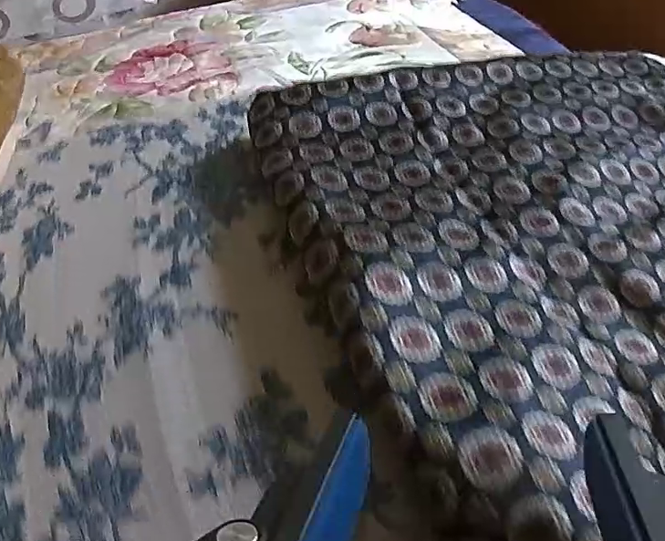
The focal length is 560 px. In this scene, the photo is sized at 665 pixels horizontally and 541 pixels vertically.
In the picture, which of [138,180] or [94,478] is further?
[138,180]

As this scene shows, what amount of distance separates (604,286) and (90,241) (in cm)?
22.2

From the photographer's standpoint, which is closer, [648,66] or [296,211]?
[296,211]

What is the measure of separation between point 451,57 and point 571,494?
40.45 inches

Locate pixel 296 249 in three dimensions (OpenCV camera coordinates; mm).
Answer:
(-15, -9, 231)

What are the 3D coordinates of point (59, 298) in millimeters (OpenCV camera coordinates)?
(-117, 10, 219)

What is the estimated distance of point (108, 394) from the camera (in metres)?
0.183

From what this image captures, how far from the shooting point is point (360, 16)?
3.941 ft

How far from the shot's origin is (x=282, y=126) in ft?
0.897

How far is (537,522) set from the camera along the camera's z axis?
0.131 meters

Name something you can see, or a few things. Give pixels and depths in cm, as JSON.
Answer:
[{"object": "bed", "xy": [126, 264], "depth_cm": 23.2}]

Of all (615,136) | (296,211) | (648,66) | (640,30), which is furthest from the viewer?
(640,30)

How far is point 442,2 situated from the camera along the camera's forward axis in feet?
4.249

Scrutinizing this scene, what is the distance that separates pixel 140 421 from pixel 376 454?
3.08 inches

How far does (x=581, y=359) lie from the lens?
0.173 metres

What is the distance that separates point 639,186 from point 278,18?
113.5cm

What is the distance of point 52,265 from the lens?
23.4 centimetres

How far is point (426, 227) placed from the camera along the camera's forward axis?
0.222 m
